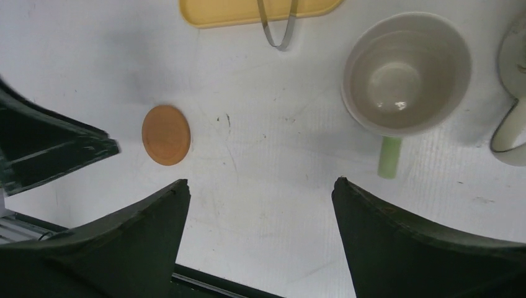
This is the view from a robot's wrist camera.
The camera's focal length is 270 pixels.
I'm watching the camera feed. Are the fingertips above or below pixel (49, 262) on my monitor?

above

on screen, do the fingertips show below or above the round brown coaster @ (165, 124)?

below

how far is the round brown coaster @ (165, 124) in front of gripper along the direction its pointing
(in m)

0.204

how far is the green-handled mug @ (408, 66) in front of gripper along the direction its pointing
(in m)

0.155

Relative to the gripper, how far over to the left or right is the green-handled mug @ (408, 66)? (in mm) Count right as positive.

+147

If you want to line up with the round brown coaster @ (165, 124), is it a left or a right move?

left

